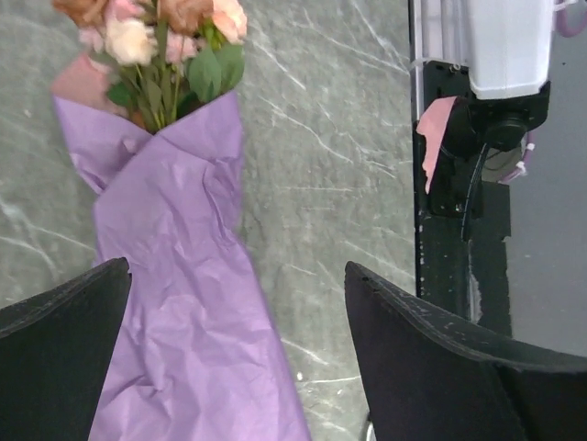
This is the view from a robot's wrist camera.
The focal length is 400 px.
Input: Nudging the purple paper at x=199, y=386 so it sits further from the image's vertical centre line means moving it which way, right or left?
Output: Left.
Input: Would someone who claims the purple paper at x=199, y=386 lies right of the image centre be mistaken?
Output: Yes.
